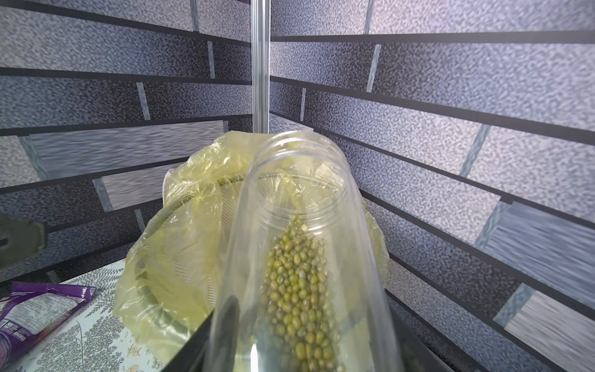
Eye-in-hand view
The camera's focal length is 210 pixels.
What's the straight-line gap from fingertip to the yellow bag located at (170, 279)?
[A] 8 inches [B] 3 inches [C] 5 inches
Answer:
[C]
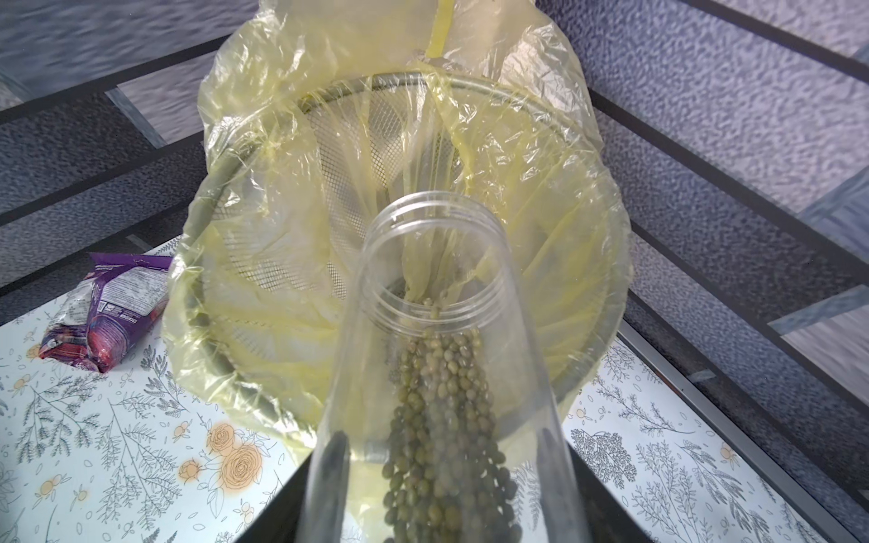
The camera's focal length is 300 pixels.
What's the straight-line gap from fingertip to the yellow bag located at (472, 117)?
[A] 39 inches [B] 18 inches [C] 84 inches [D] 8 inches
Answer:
[D]
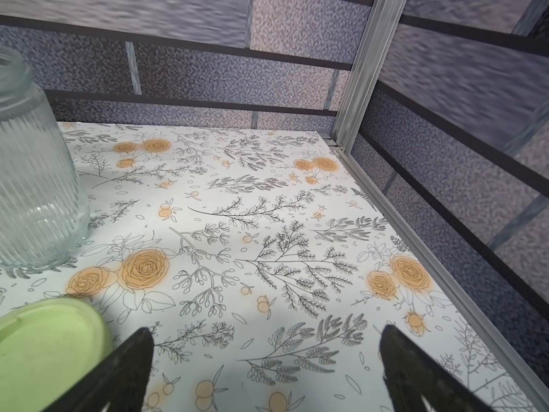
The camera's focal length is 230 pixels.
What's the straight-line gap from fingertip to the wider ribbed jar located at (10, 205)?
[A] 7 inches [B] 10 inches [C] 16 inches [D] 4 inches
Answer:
[A]
